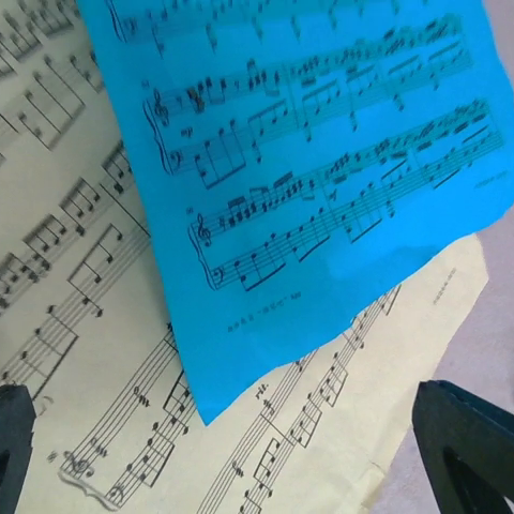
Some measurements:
In this image, the sheet at (316, 144) sits on the gripper's right.
The gripper's remaining advance to be level with the sheet at (316, 144) is 8.7 centimeters.
In the gripper frame, the vertical correction needed to align with the sheet at (316, 144) is 4.3 centimeters up.
